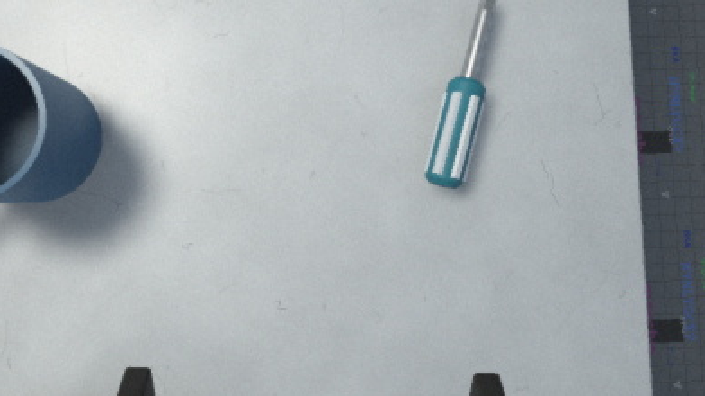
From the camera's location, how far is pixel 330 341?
36.4cm

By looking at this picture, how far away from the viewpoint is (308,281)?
36.3 centimetres

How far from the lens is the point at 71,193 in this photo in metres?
0.349

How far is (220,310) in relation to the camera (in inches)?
14.08

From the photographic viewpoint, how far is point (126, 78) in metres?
0.352

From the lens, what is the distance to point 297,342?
1.189 ft

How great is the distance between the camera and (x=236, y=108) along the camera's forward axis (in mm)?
358

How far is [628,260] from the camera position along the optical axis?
0.382 meters

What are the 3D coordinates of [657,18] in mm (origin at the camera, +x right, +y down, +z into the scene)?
(552, -328, 1170)

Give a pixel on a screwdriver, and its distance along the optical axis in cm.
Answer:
[461,108], 35.0 cm

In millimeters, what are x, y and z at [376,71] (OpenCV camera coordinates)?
(14, -75, 367)
